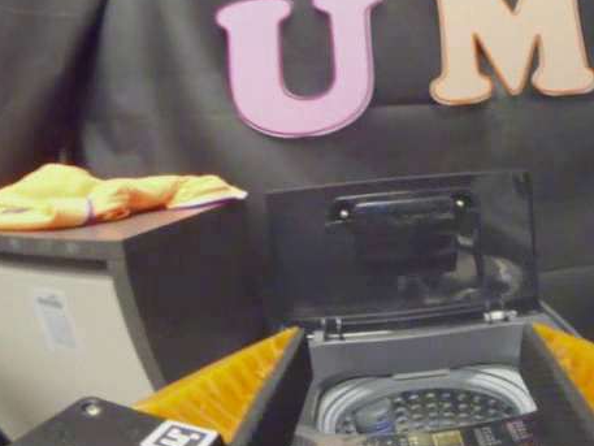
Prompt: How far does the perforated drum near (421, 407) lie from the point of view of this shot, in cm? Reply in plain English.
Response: Around 51.2 cm.

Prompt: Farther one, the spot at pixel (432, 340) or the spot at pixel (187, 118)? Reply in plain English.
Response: The spot at pixel (187, 118).

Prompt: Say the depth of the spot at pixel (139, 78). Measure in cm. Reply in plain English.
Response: Close to 80.1 cm.

